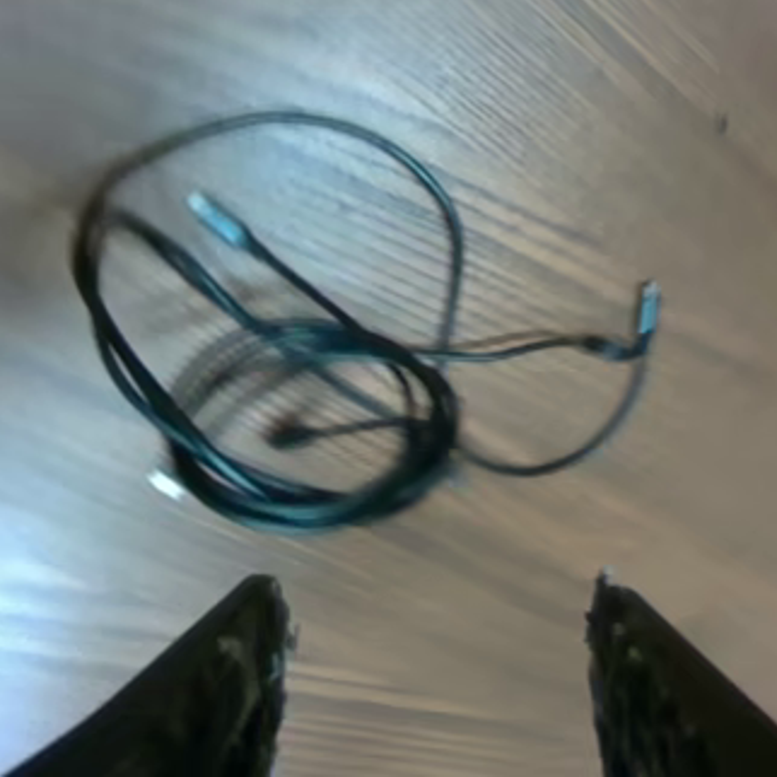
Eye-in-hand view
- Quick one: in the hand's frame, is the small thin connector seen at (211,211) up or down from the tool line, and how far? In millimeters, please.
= 31 down
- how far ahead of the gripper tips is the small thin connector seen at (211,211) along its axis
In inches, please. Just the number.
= 11.0
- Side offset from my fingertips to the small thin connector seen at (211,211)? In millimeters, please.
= 111 left
